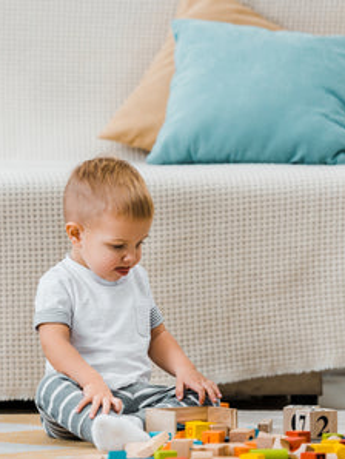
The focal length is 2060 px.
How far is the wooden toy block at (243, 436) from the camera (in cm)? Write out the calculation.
Endpoints: (228, 435), (255, 435)
Real size ≈ 4.1 cm
Size in the image = 255 - 228 = 27 px
Distance = focal length * real size / size in the image = 2060 * 4.1 / 27 = 312.8 cm
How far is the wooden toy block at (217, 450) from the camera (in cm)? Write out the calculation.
Endpoints: (204, 449), (231, 447)
Real size ≈ 4.1 cm
Size in the image = sqrt((231 - 204)^2 + (449 - 447)^2) = 27 px
Distance = focal length * real size / size in the image = 2060 * 4.1 / 27 = 312.8 cm
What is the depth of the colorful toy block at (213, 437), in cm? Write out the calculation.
Endpoints: (201, 436), (225, 436)
Real size ≈ 3.7 cm
Size in the image = 225 - 201 = 24 px
Distance = focal length * real size / size in the image = 2060 * 3.7 / 24 = 317.6 cm
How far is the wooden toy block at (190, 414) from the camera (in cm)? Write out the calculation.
Endpoints: (144, 421), (237, 417)
Real size ≈ 15.0 cm
Size in the image = sqrt((237 - 144)^2 + (421 - 417)^2) = 93 px
Distance = focal length * real size / size in the image = 2060 * 15.0 / 93 = 332.3 cm
